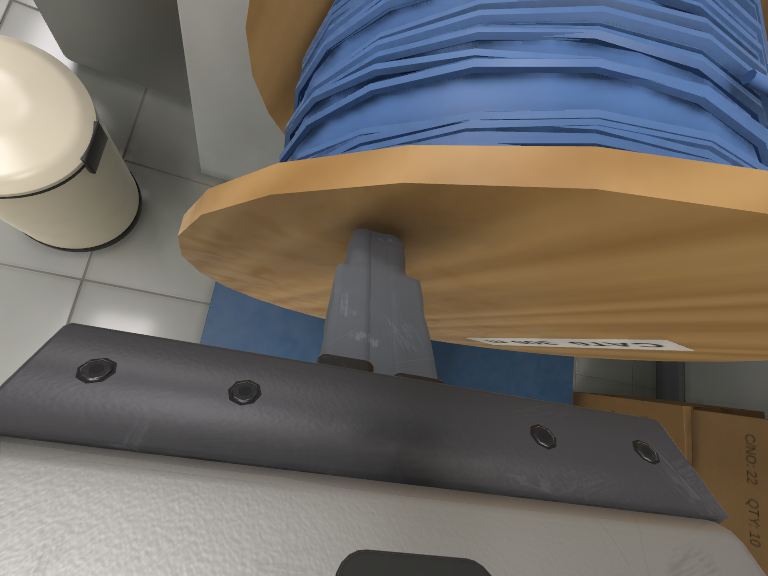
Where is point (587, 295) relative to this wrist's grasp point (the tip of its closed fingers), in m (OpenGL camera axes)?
(0.107, -0.018, -0.037)

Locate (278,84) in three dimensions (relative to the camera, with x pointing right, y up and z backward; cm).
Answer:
(-9.3, 17.9, -33.3)

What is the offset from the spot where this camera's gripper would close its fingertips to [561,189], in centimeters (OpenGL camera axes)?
(5.0, 1.1, 5.5)

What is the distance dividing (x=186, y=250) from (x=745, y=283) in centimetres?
26.8

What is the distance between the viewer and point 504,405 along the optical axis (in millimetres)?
69

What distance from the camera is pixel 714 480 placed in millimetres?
959

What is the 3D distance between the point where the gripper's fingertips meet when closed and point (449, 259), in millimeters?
37

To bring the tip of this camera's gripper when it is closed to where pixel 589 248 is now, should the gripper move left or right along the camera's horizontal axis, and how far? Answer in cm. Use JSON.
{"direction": "right", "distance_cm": 7.6}

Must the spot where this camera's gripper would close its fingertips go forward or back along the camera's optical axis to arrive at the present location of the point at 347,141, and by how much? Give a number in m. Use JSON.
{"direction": "forward", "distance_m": 0.032}

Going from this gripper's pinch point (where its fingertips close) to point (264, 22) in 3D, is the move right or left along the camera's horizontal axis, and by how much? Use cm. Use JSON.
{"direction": "left", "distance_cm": 8.2}

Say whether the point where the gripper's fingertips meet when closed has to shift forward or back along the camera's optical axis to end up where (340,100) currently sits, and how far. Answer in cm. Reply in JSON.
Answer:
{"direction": "forward", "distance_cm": 4.5}

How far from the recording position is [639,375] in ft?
4.95

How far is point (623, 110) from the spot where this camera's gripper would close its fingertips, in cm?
12.0

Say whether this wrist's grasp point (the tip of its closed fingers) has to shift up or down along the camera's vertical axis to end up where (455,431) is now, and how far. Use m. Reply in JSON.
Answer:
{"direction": "down", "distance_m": 0.037}

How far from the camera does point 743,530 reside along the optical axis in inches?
34.98

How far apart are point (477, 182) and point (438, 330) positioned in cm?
31.9

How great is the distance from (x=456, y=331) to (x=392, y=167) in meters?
0.31

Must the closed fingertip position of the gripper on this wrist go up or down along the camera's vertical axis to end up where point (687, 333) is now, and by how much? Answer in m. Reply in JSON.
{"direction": "down", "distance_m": 0.043}

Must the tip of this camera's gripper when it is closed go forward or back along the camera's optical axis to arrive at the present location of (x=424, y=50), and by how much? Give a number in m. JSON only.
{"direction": "forward", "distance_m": 0.028}

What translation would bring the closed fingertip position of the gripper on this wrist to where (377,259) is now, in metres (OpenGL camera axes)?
(0.002, -0.004, 0.024)
